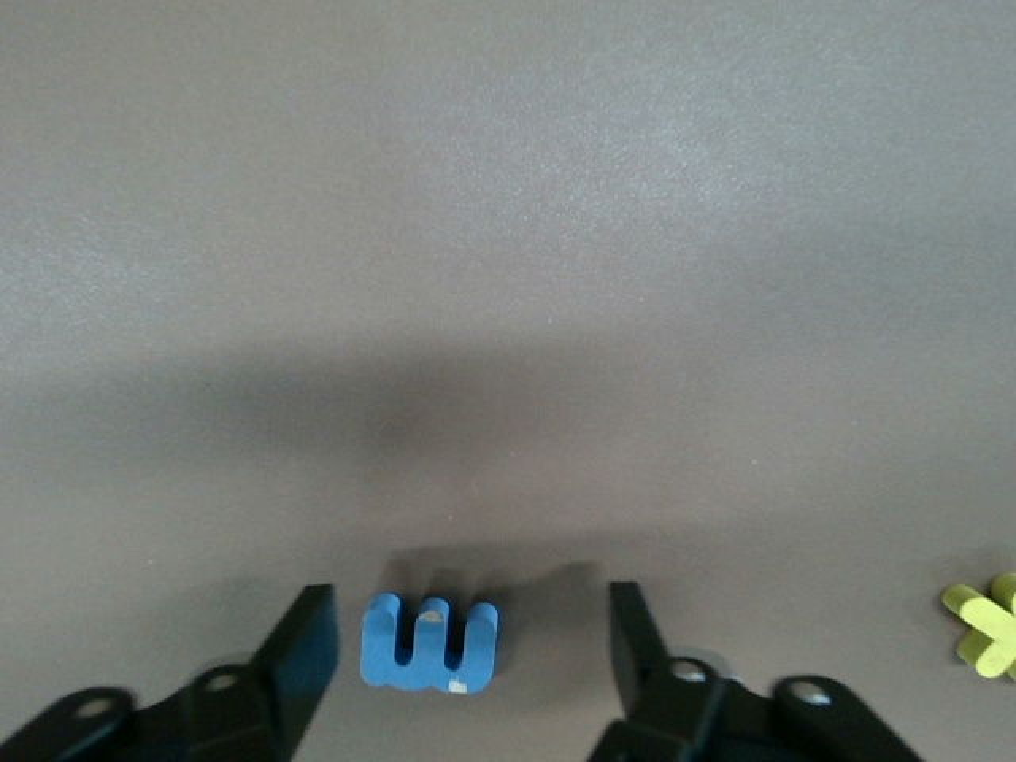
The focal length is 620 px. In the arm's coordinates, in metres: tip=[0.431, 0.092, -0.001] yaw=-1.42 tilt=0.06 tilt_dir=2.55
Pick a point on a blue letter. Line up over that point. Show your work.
Blue letter: at (429, 643)
Going straight down, the gripper lands at: (471, 603)
Error right in the image ≈ -0.011 m
Error up in the image ≈ -0.008 m
Image right, in the arm's axes = (cos(yaw), sin(yaw)) = (cos(-1.42), sin(-1.42)) = (0.150, -0.989)
Image up, in the arm's axes = (-sin(yaw), cos(yaw)) = (0.989, 0.150)
Move = error right · image right + error up · image up = -0.011 · (0.150, -0.989) + (-0.008) · (0.989, 0.150) = (-0.010, 0.010) m
New position = tip + move = (0.431, 0.092) + (-0.010, 0.010) = (0.421, 0.102) m
Length of the move = √((-0.010)² + 0.010²) = 0.014 m
Lined up to begin with (within 0.02 m)? 0.014 < 0.02, so yes
